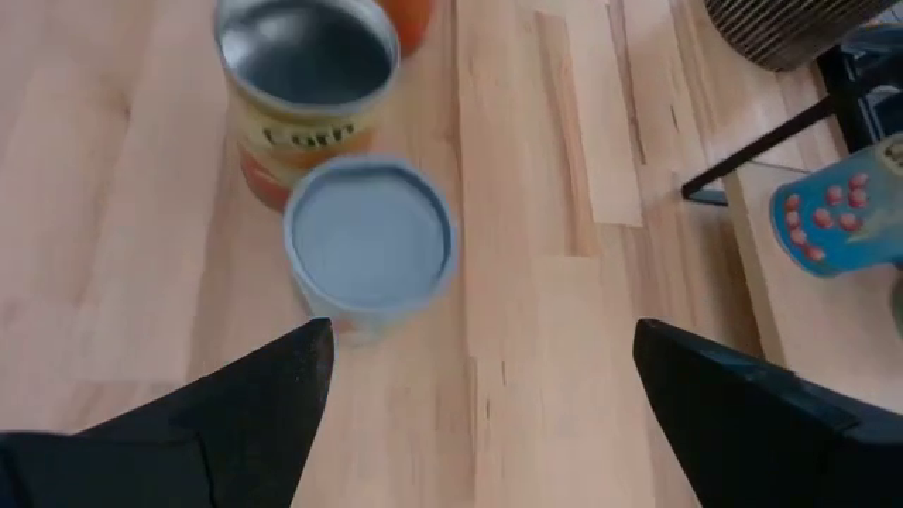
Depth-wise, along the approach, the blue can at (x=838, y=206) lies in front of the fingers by 6 in.
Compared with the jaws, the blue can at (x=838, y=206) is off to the right.
